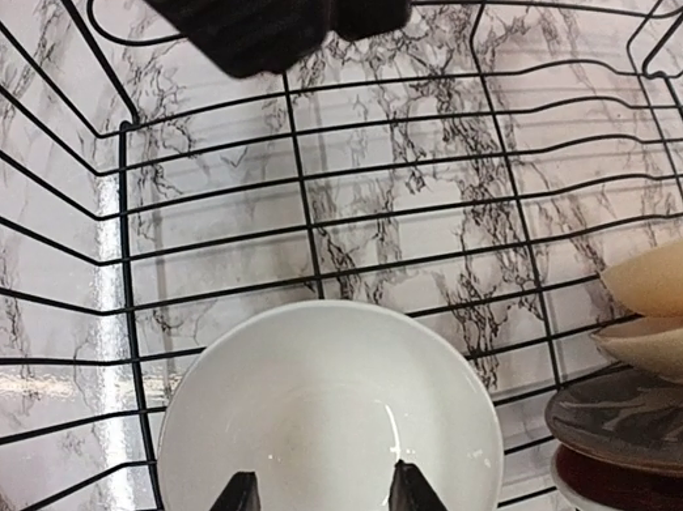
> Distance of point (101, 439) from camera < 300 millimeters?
Yes
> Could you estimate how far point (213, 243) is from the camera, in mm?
239 millimeters
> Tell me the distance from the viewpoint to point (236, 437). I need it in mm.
167 millimeters
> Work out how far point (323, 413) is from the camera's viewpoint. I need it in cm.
18.3 centimeters
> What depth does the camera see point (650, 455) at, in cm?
10.0 centimeters
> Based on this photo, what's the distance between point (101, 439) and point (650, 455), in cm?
25.7 centimeters
